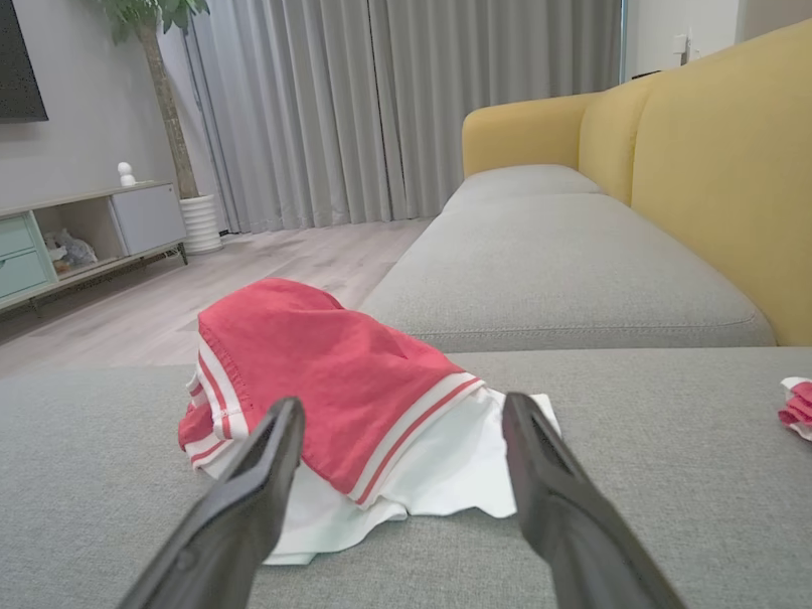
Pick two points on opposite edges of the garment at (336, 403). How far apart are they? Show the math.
Physical size: about 15.4 cm
Edges: (310, 287), (366, 533)
Size in the image = sqrt((366 - 310)^2 + (533 - 287)^2) = 252 px
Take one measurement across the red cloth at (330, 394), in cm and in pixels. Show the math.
Physical size: about 13.8 cm
Edges: (198, 362), (433, 419)
Size in the image = sqrt((433 - 198)^2 + (419 - 362)^2) = 242 px
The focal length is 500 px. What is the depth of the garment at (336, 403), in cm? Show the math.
Distance from the camera = focal length * physical size / size in the image = 500 * 15.4 / 252 = 30.6 cm
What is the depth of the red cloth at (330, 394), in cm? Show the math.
Distance from the camera = focal length * physical size / size in the image = 500 * 13.8 / 242 = 28.5 cm
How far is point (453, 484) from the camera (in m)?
0.281
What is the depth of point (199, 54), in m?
3.493
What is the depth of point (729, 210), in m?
0.767
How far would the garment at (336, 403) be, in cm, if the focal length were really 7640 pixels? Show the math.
Distance from the camera = focal length * physical size / size in the image = 7640 * 15.4 / 252 = 466.9 cm
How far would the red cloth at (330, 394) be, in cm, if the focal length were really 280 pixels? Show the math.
Distance from the camera = focal length * physical size / size in the image = 280 * 13.8 / 242 = 16.0 cm
